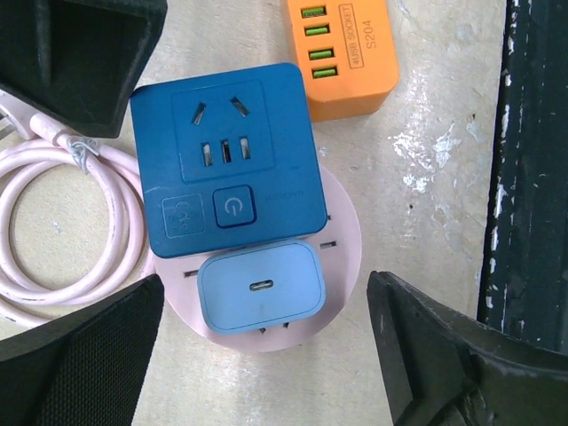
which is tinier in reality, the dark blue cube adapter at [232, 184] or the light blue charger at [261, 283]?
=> The light blue charger
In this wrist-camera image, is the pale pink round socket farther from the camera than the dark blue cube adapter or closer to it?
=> Farther
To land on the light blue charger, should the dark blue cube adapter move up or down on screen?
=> Down
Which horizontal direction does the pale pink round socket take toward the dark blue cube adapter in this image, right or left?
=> Left
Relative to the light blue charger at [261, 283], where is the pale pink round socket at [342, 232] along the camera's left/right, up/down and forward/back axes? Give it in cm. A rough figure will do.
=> 3 cm to the right, 1 cm up and 5 cm forward
